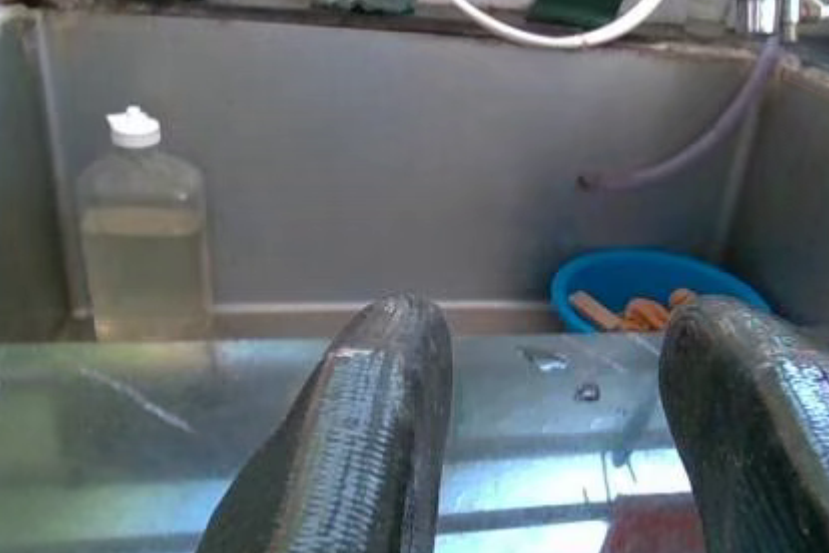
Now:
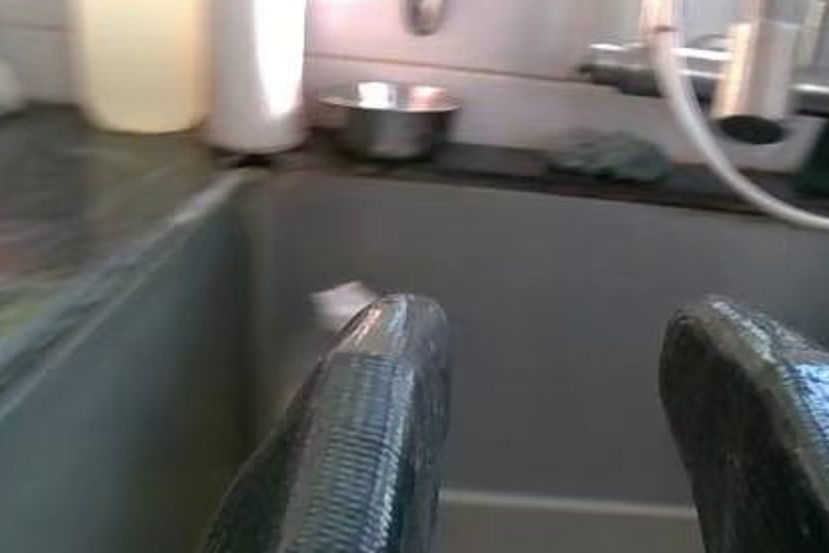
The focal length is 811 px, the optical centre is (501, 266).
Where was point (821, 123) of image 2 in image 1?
out of view
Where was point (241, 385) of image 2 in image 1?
[42, 207]
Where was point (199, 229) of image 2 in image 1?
out of view
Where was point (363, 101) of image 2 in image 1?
out of view
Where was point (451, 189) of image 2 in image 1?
[220, 22]
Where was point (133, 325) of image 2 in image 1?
out of view
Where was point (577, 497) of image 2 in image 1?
[366, 299]
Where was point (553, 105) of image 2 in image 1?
out of view
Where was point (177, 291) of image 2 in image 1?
out of view
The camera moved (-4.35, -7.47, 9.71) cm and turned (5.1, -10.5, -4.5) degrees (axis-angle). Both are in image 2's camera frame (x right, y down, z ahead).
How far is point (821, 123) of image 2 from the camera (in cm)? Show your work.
Match in image 1: out of view, so can't triangulate
Estimated depth ≈ 50.6 cm
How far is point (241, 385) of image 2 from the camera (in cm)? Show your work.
Match in image 1: (42, 207)
Lens distortion: small
Without the rotation = (42, 207) rotated by (-5.1, 10.5, 4.5) degrees = (226, 254)
Parallax in y = 254 - 385 = -131 px
Pixels from centre = 254 - 266 = -12 px
Depth = (focal length · move down - pixels from centre · move ahead) / parallax = (811 · (-7.47) - (-12) · 9.71) / (-131) = (-6058.17 - (-116.52)) / (-131) = -5941.65 / (-131) = 45.4 cm
